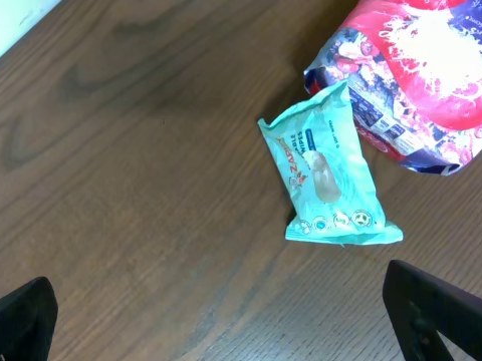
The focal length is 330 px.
**Question:** If the two vertical halves of the frame changed places, would the part of the red-and-white bag at pixel column 434, row 80 be found to the left of the centre line?
**Answer:** yes

**Question:** The teal packet at pixel column 328, row 170 never gets reached by a sideways scan starting at the image centre if the scan goes which way, left or right?
**Answer:** left

